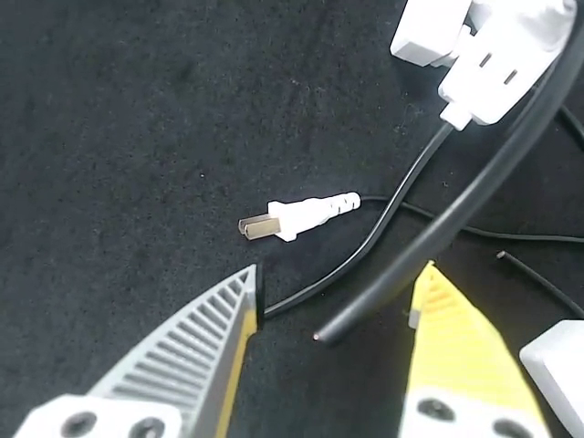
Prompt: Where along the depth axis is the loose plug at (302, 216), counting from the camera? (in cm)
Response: About 17.1 cm.

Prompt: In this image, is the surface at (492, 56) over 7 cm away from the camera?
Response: yes

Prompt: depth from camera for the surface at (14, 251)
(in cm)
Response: Roughly 17.7 cm.

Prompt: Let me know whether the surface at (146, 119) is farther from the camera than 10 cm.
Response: yes

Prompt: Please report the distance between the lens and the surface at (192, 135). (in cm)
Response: Around 19.0 cm.

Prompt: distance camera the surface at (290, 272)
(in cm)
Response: Roughly 18.0 cm.

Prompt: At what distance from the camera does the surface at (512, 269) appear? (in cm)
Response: Estimated at 18.5 cm.

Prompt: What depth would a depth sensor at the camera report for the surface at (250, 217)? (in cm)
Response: That's 18.4 cm.

